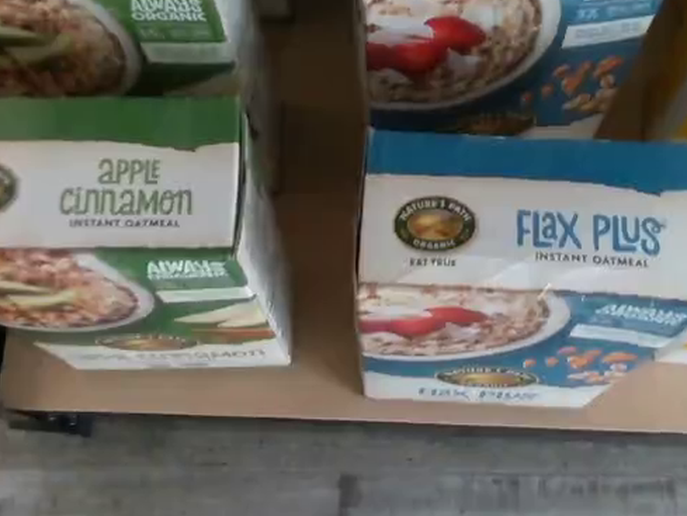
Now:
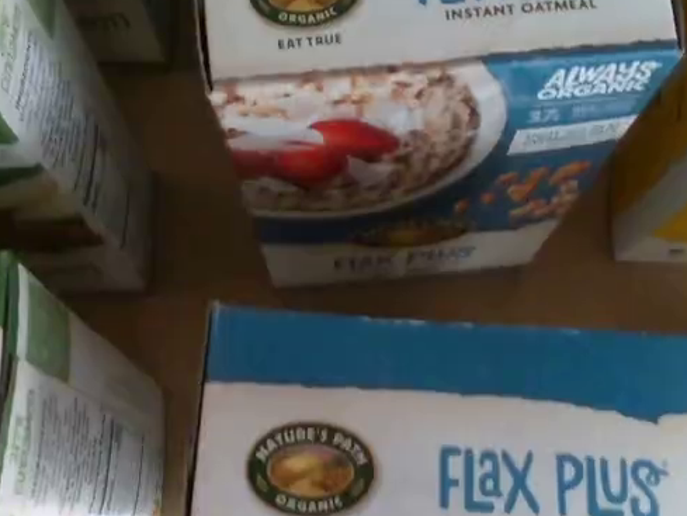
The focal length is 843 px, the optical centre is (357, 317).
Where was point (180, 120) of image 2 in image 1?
[300, 60]
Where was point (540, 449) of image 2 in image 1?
[582, 211]
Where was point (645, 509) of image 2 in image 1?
[651, 246]
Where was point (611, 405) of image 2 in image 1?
[629, 185]
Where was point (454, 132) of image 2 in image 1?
[524, 28]
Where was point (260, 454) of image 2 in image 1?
[402, 216]
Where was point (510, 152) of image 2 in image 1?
[564, 45]
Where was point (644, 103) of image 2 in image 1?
[657, 5]
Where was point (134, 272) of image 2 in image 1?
[271, 170]
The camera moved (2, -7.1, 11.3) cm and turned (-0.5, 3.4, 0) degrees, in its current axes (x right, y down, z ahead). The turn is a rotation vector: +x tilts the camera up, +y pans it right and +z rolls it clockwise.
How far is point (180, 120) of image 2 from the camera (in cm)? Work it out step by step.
Match in image 1: (300, 60)
Lens distortion: small
Without the rotation = (300, 60) rotated by (0.5, -3.4, 0) degrees = (249, 50)
Disparity in y = 50 − 120 = -70 px
Pixels from centre = 50 − 317 = -267 px
Depth = (focal length × move down − pixels from centre × move ahead) / disparity = (843 × (-7.1) − (-267) × 11.3) / (-70) = (-5985.3 − (-3017.1)) / (-70) = -2968.2 / (-70) = 42.4 cm
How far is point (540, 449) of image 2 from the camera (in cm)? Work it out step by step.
Match in image 1: (582, 211)
Lens distortion: small
Without the rotation = (582, 211) rotated by (0.5, -3.4, 0) degrees = (529, 205)
Disparity in y = 205 − 449 = -244 px
Pixels from centre = 205 − 317 = -112 px
Depth = (focal length × move down − pixels from centre × move ahead) / disparity = (843 × (-7.1) − (-112) × 11.3) / (-244) = (-5985.3 − (-1265.6)) / (-244) = -4719.7 / (-244) = 19.3 cm
